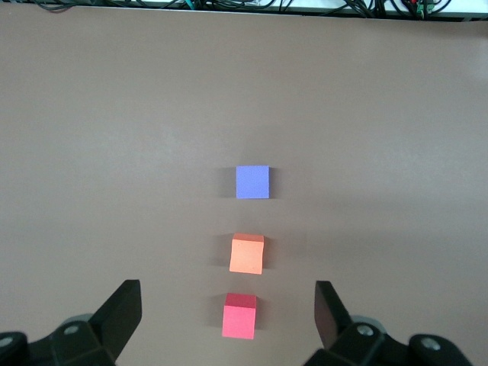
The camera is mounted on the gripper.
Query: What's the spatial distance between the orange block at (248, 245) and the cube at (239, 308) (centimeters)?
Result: 12.4
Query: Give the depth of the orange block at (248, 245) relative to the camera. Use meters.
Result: 0.551
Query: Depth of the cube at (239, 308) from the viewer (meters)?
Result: 0.562
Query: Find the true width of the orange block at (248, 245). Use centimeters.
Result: 5.7
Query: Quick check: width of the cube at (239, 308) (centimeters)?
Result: 6.0
